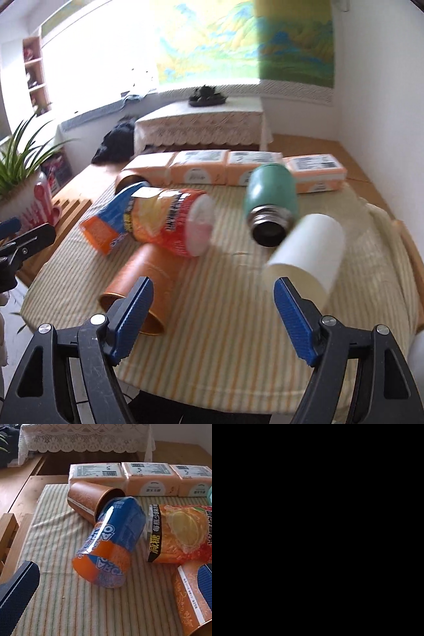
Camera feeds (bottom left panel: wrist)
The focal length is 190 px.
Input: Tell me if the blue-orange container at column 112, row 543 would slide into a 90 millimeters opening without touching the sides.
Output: Yes
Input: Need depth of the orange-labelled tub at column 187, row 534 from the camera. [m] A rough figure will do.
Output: Approximately 0.22 meters
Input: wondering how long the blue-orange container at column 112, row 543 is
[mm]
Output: Approximately 129 millimeters
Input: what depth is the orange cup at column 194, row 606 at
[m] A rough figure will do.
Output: Approximately 0.16 meters
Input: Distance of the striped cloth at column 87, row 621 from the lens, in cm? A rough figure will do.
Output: Approximately 19 centimeters
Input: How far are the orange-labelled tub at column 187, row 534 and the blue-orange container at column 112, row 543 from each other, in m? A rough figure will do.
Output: Approximately 0.09 meters
